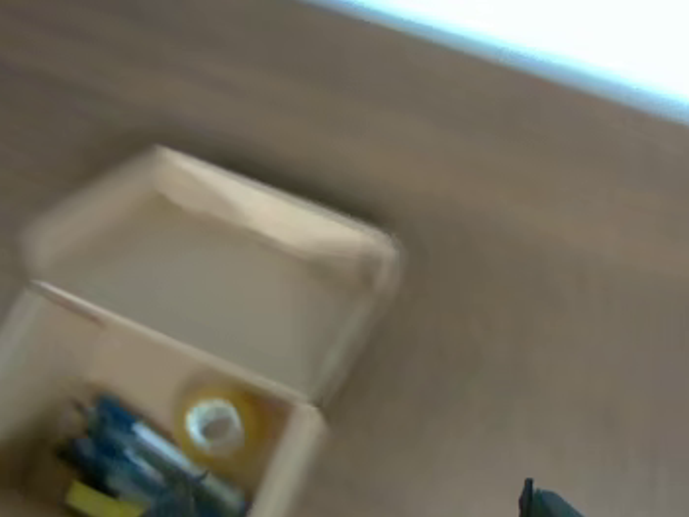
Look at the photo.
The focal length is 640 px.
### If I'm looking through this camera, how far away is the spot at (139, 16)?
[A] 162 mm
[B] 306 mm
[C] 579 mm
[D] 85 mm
C

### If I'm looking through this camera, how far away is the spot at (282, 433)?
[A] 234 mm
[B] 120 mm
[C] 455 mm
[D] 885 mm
C

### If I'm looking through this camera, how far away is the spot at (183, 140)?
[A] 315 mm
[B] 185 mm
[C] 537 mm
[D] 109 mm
C

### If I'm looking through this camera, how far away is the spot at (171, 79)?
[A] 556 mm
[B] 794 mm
A

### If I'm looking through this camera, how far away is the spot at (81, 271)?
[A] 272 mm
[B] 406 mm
B

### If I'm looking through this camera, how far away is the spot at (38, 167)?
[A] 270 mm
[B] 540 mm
B

